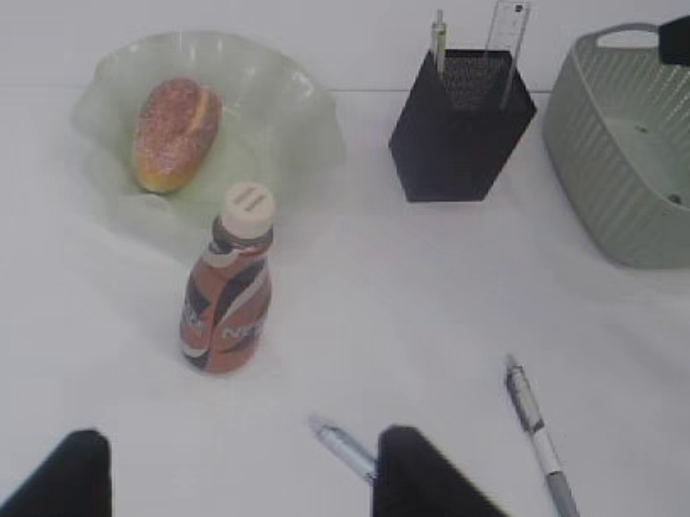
Q: How wide is the black pen holder at (x=455, y=139), so I know how far to open the claw? In cm, please.
A: approx. 9.5 cm
Q: How wide is the bread at (x=180, y=114), so I know how far to open the claw? In cm, please.
A: approx. 5.9 cm
Q: I'd like to know the distance between the bread at (x=180, y=114) and the black pen holder at (x=455, y=139). In cm, please.
A: approx. 21.7 cm
Q: I'd like the real length of the bread at (x=180, y=114), please. In cm, please.
A: approx. 9.8 cm
Q: Give me the depth of the bread at (x=180, y=114). In cm, please.
A: approx. 65.9 cm
Q: distance camera the black pen holder at (x=455, y=139)
In cm, please.
A: approx. 65.7 cm
